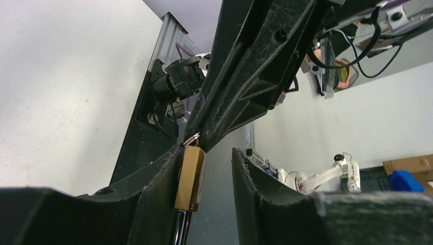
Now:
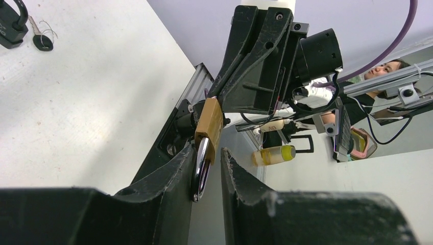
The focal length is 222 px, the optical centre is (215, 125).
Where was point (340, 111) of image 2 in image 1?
[326, 47]
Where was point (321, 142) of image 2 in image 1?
[305, 79]
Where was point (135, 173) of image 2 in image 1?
[118, 152]
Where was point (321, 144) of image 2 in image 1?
[305, 81]
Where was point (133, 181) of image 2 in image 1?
[118, 161]
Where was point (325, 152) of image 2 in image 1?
[309, 88]
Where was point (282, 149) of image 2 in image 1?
hidden
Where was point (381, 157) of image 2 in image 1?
[364, 84]
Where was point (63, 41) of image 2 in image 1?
out of view
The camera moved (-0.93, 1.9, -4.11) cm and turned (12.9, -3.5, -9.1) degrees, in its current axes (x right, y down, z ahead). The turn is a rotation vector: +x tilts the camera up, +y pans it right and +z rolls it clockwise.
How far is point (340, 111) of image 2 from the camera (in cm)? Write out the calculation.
Same point in image 1: (326, 47)
Lens distortion: small
Without the rotation = (326, 47) rotated by (-12.9, 3.5, 9.1) degrees = (345, 117)
Disparity in y = 117 − 111 = 6 px, too small to triangulate
Estimated depth ≈ 66.3 cm
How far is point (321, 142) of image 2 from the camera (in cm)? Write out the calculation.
Same point in image 1: (305, 79)
Lens distortion: small
Without the rotation = (305, 79) rotated by (-12.9, 3.5, 9.1) degrees = (322, 145)
Disparity in y = 145 − 142 = 3 px, too small to triangulate
Estimated depth ≈ 273.5 cm
